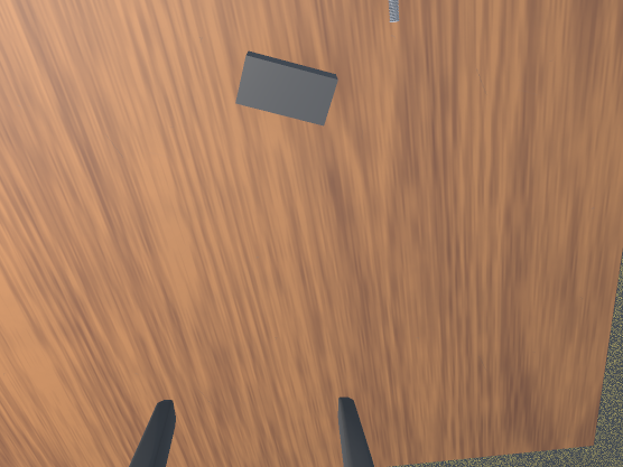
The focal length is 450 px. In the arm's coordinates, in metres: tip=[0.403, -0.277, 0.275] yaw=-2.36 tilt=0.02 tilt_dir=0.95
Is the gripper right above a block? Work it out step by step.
Block: pixel (286, 89)
Where the gripper would land: (280, 112)
Gap right in the picture ~ 0.006 m
Gap up in the picture ~ 0.025 m
Picture right, in the arm's axes = (cos(yaw), sin(yaw)) = (cos(-2.36), sin(-2.36)) = (-0.710, -0.704)
Picture up, in the arm's axes = (-sin(yaw), cos(yaw)) = (0.704, -0.710)
Move = gap right * picture right + gap up * picture up = 0.006 * (-0.710, -0.704) + 0.025 * (0.704, -0.710) = (0.013, -0.022) m
New position = tip + move = (0.403, -0.277) + (0.013, -0.022) = (0.416, -0.299) m
Distance to move = sqrt(0.013**2 + (-0.022)**2) = 0.026 m
Lined up (within 0.02 m)? 0.026 >= 0.02, so no
